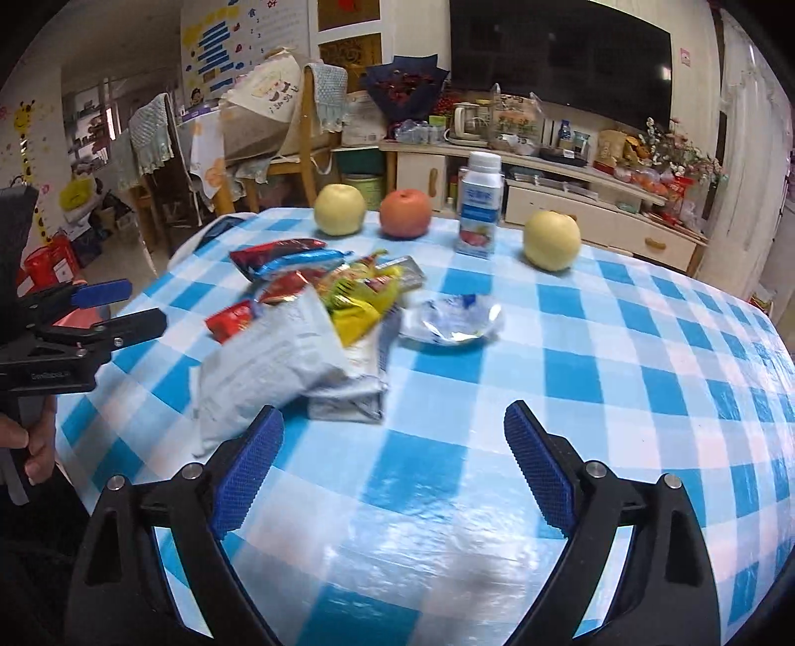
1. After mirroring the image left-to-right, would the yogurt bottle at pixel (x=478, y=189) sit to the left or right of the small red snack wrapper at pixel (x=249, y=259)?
left
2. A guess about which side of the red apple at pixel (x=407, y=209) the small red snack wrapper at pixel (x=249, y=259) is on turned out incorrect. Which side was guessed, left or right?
right
